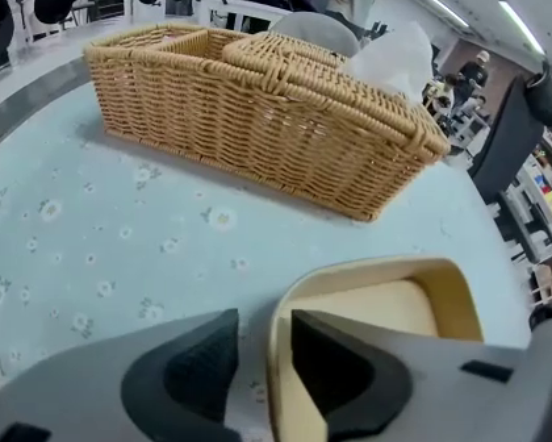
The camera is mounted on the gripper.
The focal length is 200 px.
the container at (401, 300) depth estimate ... 152 millimetres.
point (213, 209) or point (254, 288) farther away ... Point (213, 209).
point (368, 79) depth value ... 131 millimetres.
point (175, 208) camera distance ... 146 millimetres.
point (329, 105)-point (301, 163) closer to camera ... Point (329, 105).
